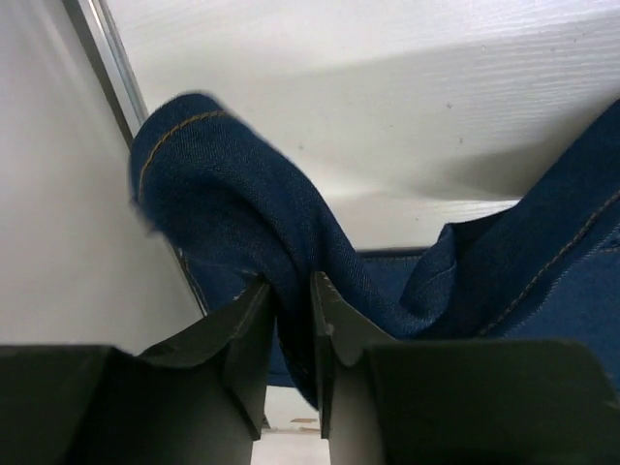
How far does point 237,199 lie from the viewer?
0.135 m

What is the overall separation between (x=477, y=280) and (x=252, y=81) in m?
0.188

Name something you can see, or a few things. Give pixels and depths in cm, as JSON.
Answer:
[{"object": "denim", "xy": [242, 213], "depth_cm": 13.6}]

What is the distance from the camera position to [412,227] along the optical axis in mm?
283

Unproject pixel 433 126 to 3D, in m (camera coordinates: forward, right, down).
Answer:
(0.243, 0.084, -0.072)

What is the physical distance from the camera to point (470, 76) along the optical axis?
0.735 ft

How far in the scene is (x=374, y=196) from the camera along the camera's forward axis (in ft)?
0.900

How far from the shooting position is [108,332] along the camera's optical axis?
31.0 centimetres

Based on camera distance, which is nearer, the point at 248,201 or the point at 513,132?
the point at 248,201

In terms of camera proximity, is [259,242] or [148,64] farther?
[148,64]

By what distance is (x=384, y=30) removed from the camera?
218 millimetres

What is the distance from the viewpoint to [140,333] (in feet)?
1.130

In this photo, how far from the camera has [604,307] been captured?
0.941ft

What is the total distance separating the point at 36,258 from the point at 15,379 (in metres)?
0.266

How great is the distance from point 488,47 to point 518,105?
0.040 meters

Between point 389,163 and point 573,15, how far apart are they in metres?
0.124

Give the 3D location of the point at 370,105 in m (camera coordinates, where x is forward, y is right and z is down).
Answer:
(0.241, 0.043, -0.085)

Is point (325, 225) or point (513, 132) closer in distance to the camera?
point (325, 225)
